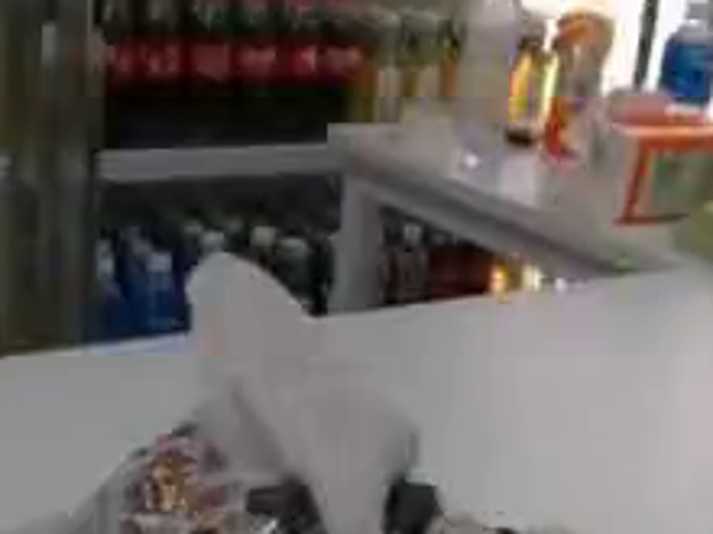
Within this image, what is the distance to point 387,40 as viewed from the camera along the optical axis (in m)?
1.58

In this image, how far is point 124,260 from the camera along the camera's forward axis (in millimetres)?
1479

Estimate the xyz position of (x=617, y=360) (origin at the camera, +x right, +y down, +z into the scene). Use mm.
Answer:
(162, 58, 687)

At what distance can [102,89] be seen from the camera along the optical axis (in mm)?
1234

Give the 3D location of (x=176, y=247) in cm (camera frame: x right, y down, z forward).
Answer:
(-26.0, -2.8, 151.1)

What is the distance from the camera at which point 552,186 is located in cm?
117.3

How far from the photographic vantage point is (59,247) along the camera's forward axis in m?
1.26

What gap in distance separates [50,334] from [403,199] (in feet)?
1.52

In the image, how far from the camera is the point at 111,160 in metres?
1.34

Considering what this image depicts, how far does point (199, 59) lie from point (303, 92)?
0.18m

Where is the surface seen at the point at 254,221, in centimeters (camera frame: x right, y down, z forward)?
(-15.8, -6.9, 160.8)

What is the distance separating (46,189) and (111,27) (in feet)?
0.80

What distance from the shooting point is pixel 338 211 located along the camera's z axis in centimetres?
176.6

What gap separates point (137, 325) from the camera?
144.8 centimetres

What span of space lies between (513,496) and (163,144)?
1000 mm

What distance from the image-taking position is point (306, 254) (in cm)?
158.3
